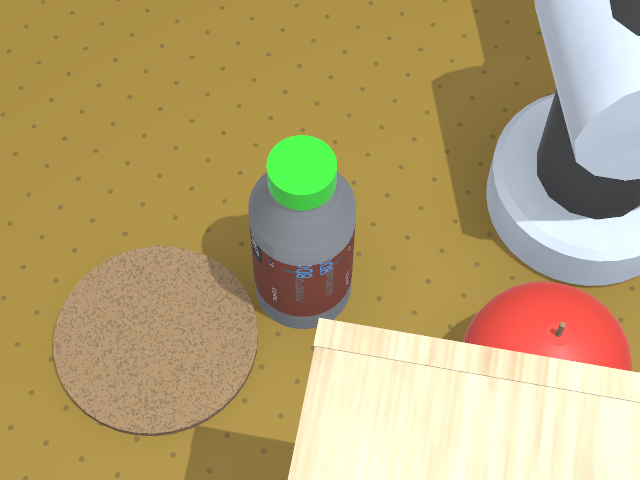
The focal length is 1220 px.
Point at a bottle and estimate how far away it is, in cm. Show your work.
Pixel: (302, 234)
Opposite edges: (250, 232), (354, 232)
Size in the image = 354 - 250 = 104 px
Physical size ≈ 4.7 cm
Distance = focal length · physical size / size in the image = 1220 · 4.7 / 104 = 55.1 cm
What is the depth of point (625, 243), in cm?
59.4
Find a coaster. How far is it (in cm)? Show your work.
Pixel: (155, 340)
Opposite edges: (53, 341), (257, 341)
Size in the image = 257 - 53 = 204 px
Physical size ≈ 10.0 cm
Distance = focal length · physical size / size in the image = 1220 · 10.0 / 204 = 59.8 cm
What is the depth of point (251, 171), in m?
0.653
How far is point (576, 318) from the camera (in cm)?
53.6
